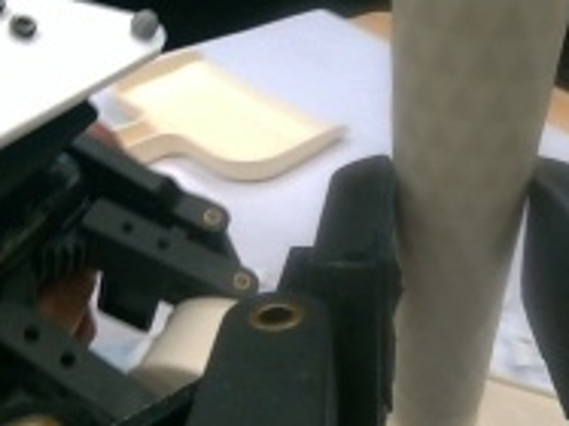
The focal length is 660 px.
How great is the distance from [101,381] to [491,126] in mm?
118

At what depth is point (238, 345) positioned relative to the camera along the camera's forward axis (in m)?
0.07

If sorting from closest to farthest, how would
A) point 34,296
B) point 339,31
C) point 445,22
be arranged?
point 445,22 < point 34,296 < point 339,31

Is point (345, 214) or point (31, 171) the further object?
point (31, 171)

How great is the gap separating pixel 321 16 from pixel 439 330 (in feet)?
2.00

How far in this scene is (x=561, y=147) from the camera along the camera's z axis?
0.49 meters

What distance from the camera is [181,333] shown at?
0.18 m

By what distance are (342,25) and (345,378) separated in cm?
62.6

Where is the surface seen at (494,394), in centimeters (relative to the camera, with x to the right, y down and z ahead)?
(5.5, 4.8, 16.9)

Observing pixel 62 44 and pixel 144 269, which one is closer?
pixel 62 44

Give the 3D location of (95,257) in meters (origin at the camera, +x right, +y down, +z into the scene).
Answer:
(-0.052, 0.012, 0.199)

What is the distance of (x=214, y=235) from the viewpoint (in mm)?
200

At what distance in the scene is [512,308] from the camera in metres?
0.36

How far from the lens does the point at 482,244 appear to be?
0.09 m

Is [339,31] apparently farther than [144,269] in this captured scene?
Yes

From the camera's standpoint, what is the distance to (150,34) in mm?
171

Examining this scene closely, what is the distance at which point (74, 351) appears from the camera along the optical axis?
165 millimetres

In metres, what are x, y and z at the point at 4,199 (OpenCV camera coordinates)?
(-0.068, -0.004, 0.179)

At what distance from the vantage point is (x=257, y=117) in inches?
20.64

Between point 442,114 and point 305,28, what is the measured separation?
60.3cm

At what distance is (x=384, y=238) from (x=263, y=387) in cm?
2.6

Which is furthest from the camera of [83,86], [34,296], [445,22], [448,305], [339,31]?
[339,31]
